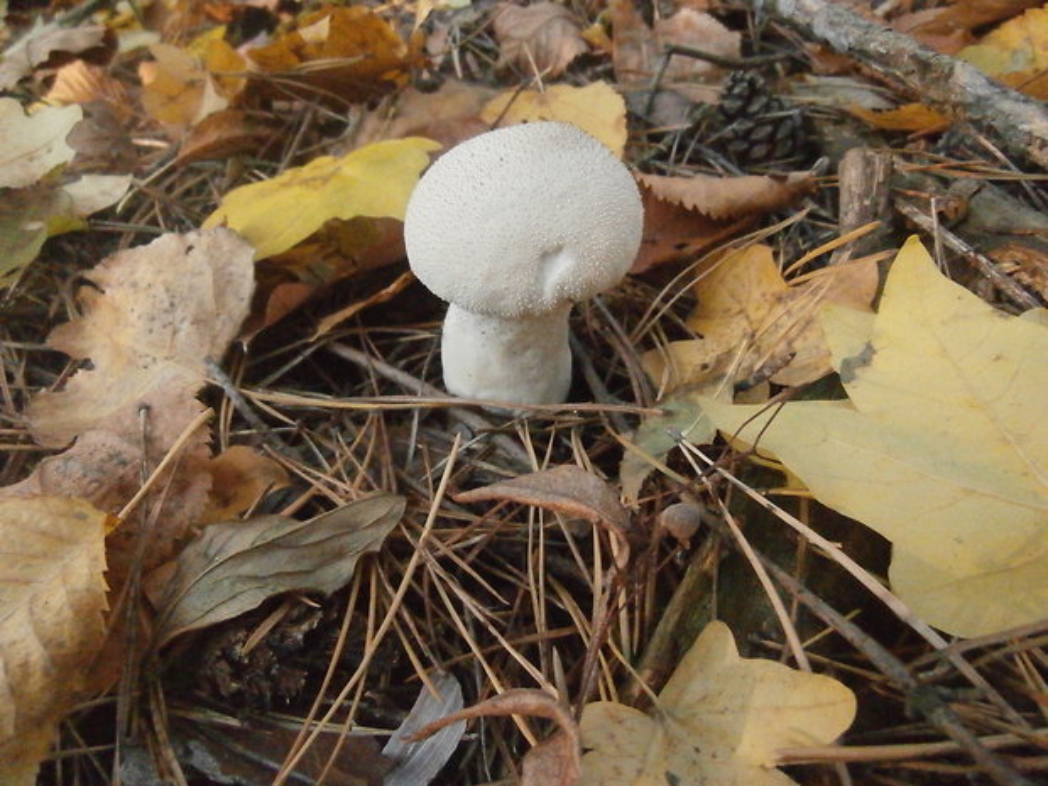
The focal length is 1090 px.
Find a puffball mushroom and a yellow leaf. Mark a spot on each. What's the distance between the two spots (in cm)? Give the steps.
Puffball mushroom: pixel (519, 254), depth ~ 19.5 cm
Yellow leaf: pixel (325, 193), depth ~ 24.0 cm
Gap across the image ~ 4.7 cm
Depth gap = 24.0 - 19.5 = 4.5 cm
Total distance = sqrt(gap across the image**2 + depth gap**2) = sqrt(4.7**2 + 4.5**2) = 6.5 cm
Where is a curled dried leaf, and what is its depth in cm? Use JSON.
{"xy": [565, 499], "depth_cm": 17.9}
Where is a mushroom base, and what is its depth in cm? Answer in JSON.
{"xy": [507, 357], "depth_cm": 22.5}
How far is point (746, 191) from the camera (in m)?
0.247
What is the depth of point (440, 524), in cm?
21.5
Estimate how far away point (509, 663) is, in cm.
19.3
